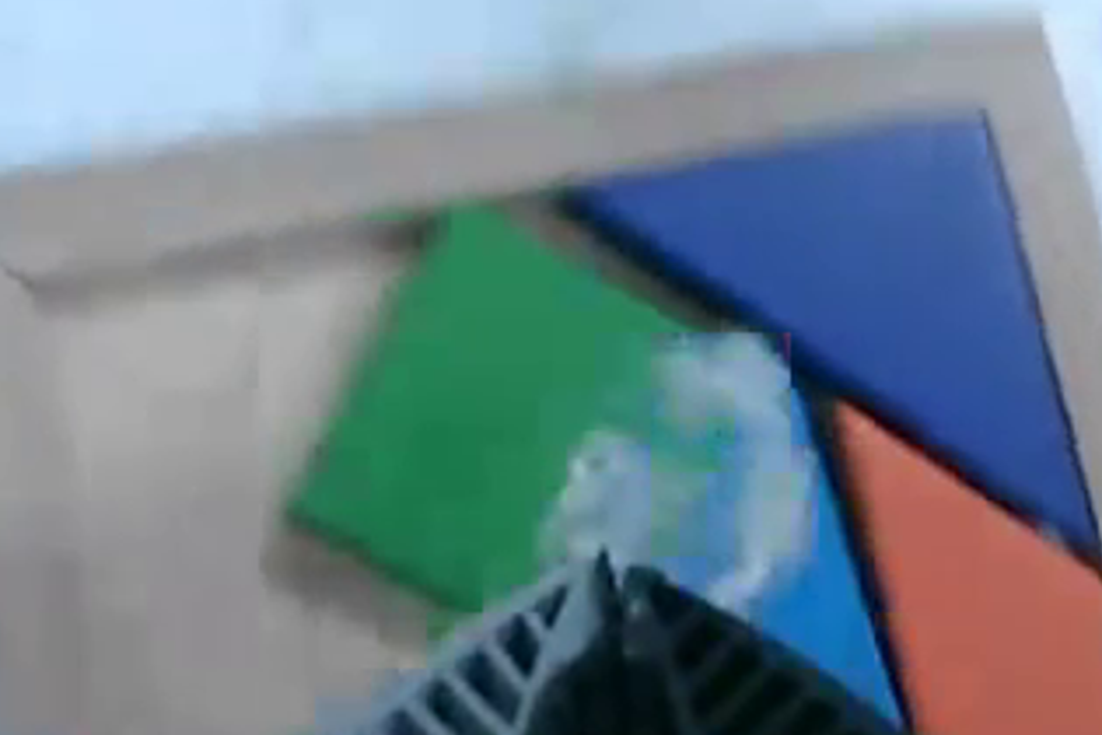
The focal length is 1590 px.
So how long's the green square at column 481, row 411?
3.3 cm
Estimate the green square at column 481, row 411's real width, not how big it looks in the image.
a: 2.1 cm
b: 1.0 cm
a
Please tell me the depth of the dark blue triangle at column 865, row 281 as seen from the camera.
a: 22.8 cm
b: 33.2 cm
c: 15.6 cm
c
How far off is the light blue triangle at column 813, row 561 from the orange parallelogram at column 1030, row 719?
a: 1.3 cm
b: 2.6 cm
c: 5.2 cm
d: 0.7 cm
b
